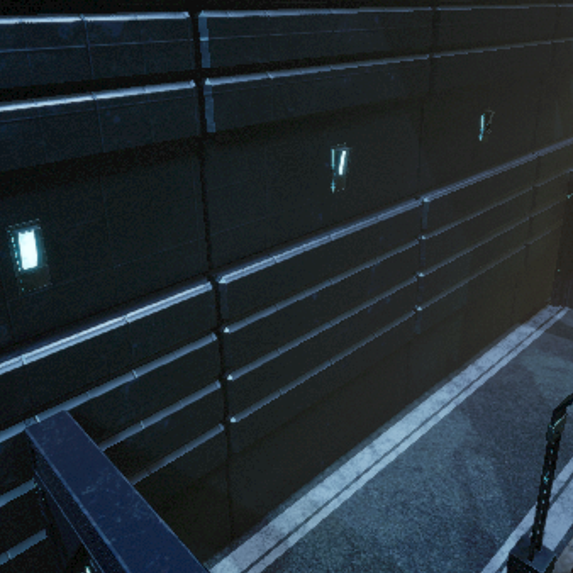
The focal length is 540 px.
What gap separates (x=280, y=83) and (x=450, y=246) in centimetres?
731

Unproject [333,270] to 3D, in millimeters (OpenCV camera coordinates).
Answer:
(888, -366, 10939)

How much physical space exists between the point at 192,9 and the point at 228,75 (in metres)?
1.10

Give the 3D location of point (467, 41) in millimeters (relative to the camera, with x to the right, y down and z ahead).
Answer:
(3984, -5491, 11952)

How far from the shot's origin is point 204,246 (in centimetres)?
869

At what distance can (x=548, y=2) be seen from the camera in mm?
14553

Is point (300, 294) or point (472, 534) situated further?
point (472, 534)

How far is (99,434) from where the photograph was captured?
8096mm

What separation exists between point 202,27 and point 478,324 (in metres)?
13.0

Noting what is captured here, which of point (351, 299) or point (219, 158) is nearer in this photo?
point (219, 158)

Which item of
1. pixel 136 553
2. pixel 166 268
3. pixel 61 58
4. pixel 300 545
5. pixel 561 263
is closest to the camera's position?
pixel 136 553

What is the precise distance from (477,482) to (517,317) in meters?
7.94

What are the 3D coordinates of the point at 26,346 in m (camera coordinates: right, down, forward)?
(-3.51, 0.79, 7.12)

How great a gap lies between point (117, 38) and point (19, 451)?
5583 millimetres

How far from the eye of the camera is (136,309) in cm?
802

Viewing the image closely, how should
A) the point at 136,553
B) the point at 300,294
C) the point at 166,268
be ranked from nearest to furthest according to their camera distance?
the point at 136,553 < the point at 166,268 < the point at 300,294

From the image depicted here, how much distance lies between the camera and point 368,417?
14.1 meters

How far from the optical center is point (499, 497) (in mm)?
12672

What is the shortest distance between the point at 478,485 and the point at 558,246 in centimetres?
1079

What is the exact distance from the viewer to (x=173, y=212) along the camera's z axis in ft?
26.5

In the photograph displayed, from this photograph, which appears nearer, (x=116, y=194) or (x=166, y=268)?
(x=116, y=194)

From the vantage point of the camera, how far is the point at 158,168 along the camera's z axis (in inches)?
301

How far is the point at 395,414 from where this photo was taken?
15.0 m
